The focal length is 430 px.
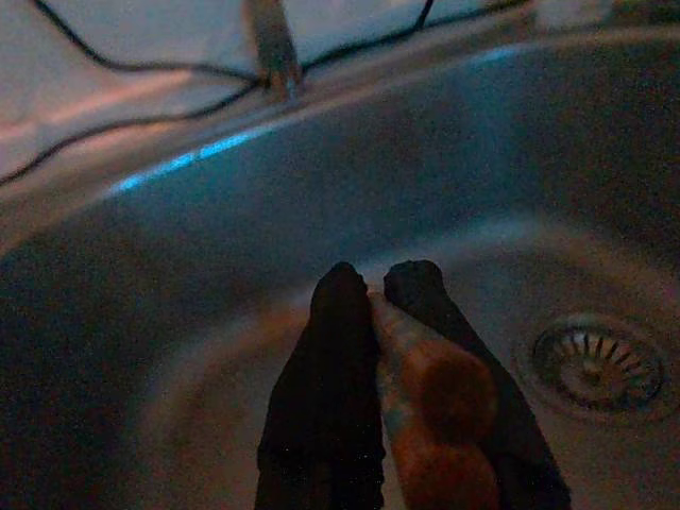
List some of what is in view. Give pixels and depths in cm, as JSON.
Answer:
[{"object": "brown wooden stick-like utensil", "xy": [425, 394], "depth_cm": 5.6}]

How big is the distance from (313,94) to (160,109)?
13.0 centimetres

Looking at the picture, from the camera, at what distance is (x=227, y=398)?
332 mm

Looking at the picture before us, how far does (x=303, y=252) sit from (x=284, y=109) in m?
0.11

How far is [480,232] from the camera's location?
0.39 m

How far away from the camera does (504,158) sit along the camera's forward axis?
35.8 cm

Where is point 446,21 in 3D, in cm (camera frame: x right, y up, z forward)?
(9.7, 21.5, 39.6)

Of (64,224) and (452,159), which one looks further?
(452,159)

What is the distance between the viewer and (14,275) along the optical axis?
25.0 centimetres

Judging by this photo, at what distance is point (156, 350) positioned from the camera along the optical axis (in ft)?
1.07

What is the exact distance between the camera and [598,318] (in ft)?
1.06

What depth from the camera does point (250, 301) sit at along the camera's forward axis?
36.3 centimetres

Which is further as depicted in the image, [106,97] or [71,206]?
[106,97]

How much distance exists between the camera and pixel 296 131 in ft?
1.05

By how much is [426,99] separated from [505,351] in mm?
201

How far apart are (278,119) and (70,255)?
0.555ft

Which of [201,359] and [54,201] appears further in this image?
[201,359]

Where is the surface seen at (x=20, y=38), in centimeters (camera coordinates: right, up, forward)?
(-23.1, 15.4, 30.7)
